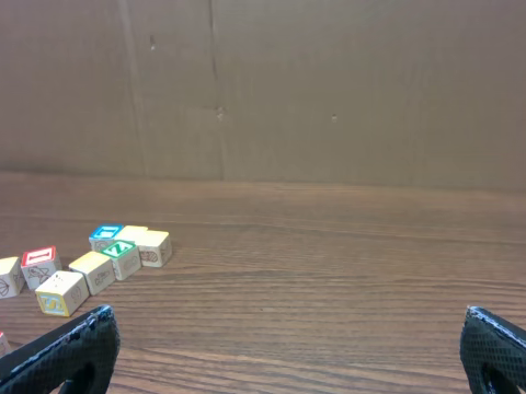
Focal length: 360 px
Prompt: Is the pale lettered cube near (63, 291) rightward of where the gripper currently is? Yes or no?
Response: no

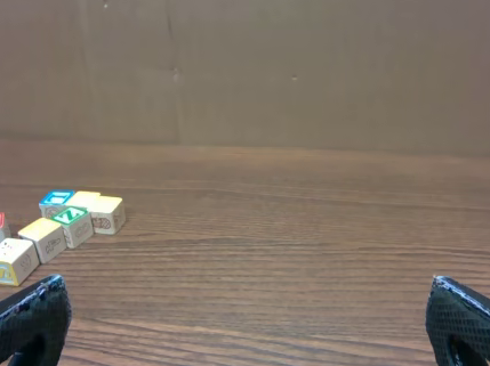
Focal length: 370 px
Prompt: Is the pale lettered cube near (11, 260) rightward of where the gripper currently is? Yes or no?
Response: no

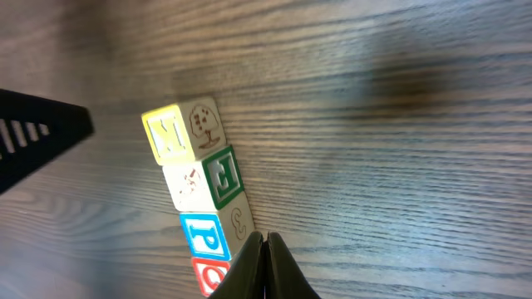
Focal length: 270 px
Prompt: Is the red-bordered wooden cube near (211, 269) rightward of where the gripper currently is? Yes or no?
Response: no

